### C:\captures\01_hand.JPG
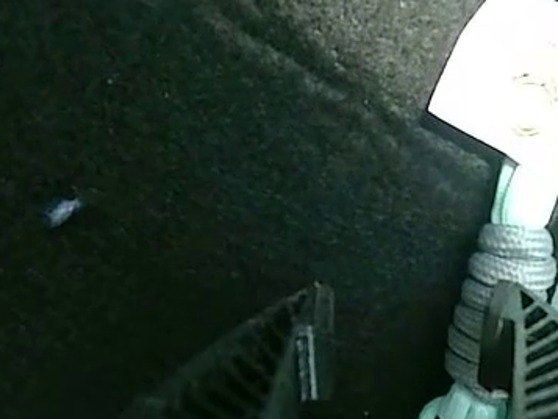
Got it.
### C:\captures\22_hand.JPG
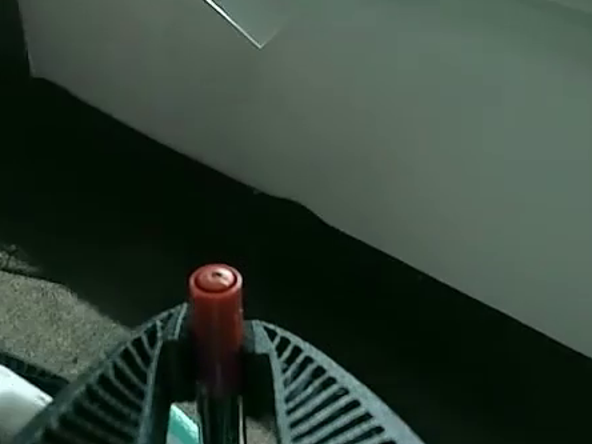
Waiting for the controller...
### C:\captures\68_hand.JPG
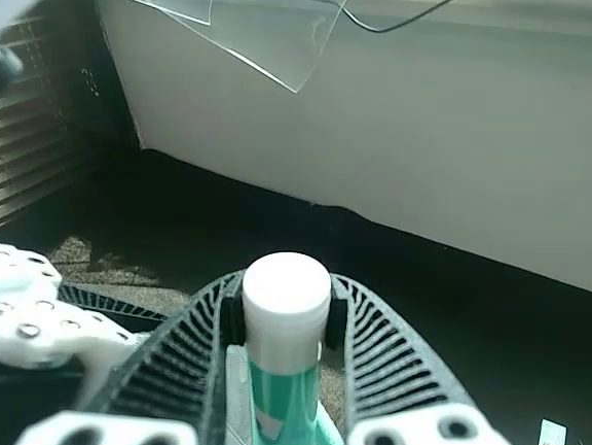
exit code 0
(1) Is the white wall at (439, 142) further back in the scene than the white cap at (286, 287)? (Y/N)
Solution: Y
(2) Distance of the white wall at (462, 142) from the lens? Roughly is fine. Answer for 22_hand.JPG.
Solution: ~39 centimeters
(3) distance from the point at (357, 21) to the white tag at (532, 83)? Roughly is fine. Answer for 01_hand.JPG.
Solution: ~4 centimeters
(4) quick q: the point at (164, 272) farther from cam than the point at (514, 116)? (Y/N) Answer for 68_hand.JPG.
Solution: Y
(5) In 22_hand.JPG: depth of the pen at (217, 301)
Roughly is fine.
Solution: ~11 centimeters
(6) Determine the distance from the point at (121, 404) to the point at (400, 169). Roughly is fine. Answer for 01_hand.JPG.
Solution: ~8 centimeters
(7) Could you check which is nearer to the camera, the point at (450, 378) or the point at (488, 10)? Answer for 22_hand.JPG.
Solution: the point at (488, 10)
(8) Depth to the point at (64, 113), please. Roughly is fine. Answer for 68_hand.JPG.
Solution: ~61 centimeters
